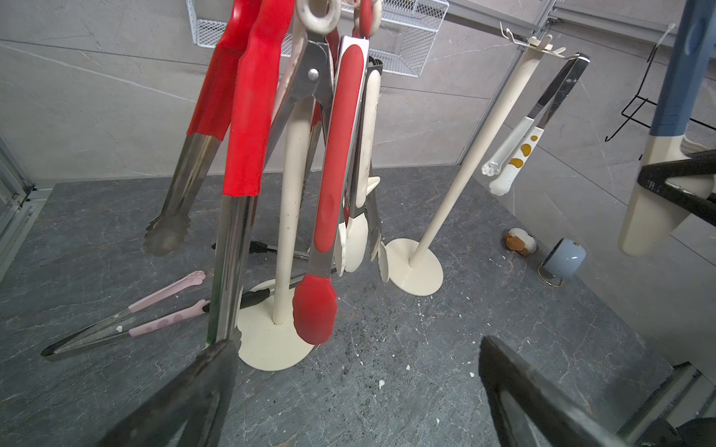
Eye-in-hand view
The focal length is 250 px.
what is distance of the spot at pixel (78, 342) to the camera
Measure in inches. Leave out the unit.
12.8
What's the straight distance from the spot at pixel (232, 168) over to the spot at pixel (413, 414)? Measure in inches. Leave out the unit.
15.4
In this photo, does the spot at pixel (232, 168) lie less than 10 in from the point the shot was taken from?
Yes.
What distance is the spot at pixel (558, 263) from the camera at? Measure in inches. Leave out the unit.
23.0
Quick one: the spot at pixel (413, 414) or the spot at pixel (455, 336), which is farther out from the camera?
spot at pixel (455, 336)
